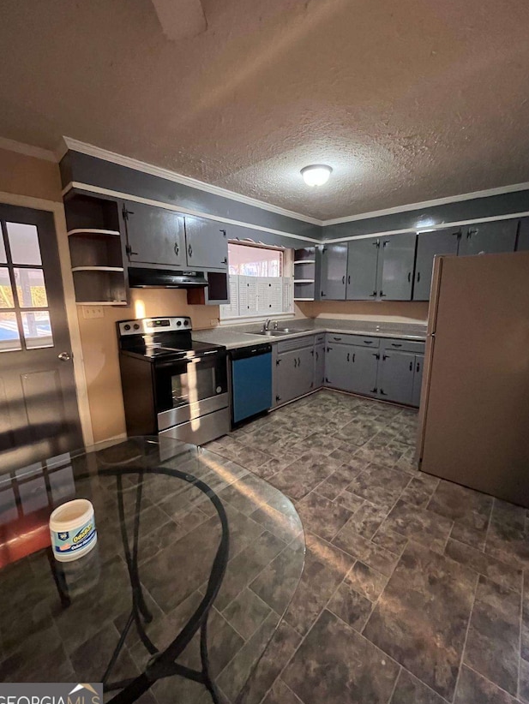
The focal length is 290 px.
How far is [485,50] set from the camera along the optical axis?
4.41 feet

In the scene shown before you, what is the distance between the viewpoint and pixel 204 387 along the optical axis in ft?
9.36

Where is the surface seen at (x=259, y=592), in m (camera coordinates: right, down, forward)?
(-0.02, 0.82, 1.00)

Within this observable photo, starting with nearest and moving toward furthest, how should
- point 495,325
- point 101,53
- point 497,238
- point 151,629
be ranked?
1. point 151,629
2. point 101,53
3. point 495,325
4. point 497,238

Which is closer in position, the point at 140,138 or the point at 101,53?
the point at 101,53

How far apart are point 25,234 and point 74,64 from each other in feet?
4.33

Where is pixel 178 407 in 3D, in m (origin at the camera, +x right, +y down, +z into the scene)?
(-0.76, 0.50, 2.64)

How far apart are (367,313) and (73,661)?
14.9ft

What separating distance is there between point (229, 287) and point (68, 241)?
1590mm

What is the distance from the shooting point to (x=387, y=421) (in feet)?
11.2

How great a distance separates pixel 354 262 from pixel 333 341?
118 cm

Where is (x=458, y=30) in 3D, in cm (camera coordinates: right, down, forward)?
(82, -136, 125)

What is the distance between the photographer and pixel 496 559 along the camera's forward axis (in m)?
1.62

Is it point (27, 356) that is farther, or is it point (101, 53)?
point (27, 356)

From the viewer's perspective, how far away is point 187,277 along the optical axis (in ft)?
9.30

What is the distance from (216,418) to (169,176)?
232 centimetres

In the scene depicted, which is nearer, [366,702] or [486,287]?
[366,702]

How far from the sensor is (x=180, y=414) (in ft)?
8.72

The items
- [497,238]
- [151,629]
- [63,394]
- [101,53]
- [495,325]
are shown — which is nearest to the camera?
[151,629]

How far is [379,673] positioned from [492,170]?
3617mm

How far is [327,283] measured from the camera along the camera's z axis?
180 inches

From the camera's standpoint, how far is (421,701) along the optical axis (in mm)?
1051

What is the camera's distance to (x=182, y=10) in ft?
3.37
